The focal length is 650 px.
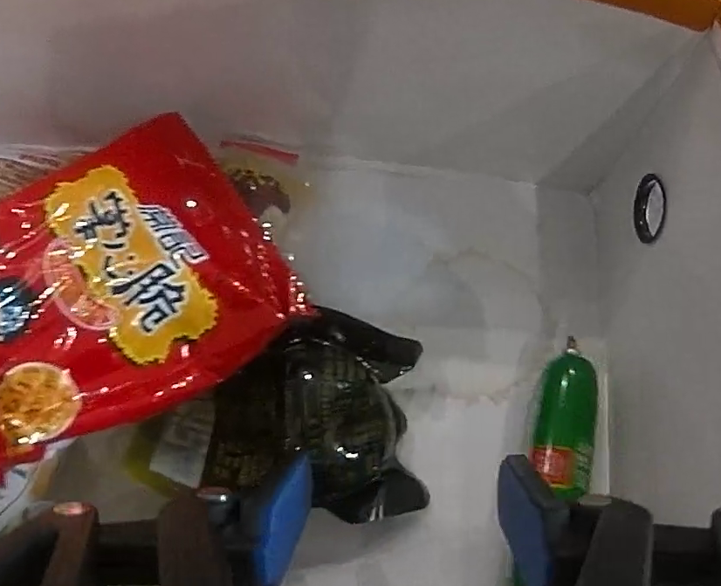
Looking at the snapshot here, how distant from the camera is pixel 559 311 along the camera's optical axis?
9.19 inches

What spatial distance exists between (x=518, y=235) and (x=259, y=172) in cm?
9.9

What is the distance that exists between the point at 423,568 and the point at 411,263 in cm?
10.7

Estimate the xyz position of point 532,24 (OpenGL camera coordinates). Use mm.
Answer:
(47, 76, -168)

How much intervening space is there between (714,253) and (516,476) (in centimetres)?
8.9

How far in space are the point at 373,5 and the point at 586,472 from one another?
0.526 feet

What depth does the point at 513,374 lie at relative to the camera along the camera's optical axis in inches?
8.87

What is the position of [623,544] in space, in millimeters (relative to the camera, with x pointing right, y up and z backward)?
(36, -35, -80)

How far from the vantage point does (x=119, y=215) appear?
0.598 ft

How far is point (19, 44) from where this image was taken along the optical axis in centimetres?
18.2

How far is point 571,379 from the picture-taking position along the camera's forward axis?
0.695 feet

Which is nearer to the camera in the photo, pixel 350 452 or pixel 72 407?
pixel 72 407

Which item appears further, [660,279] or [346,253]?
[346,253]

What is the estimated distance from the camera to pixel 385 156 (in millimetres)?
241

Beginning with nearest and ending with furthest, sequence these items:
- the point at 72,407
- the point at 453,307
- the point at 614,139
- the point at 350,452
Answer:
the point at 72,407 → the point at 350,452 → the point at 614,139 → the point at 453,307

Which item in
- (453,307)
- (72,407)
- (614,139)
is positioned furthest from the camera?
(453,307)

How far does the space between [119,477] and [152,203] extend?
0.09m

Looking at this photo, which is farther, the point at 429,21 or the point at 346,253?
the point at 346,253

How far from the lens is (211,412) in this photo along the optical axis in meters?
0.19

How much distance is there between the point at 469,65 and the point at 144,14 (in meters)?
0.10

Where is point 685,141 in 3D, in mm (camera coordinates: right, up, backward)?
(96, 46, -174)

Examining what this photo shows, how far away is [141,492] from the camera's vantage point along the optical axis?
0.629 ft

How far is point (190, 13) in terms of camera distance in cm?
17.2
